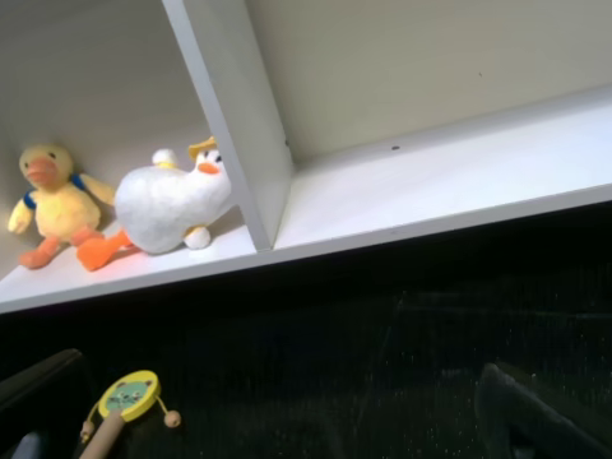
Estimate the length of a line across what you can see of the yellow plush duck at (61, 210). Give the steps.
Physical size ≈ 8.4 cm
Edge pixels: (18, 202), (98, 217)
Size in pixels = sqrt((98 - 18)^2 + (217 - 202)^2) = 81 px
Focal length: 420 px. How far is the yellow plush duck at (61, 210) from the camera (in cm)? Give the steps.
Distance from the camera = focal length * physical size / size in pixels = 420 * 8.4 / 81 = 43.6 cm
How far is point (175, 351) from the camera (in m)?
0.389
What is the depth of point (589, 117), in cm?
36.6
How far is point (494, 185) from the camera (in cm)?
30.9
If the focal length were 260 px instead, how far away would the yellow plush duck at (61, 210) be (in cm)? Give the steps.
Distance from the camera = focal length * physical size / size in pixels = 260 * 8.4 / 81 = 27.0 cm
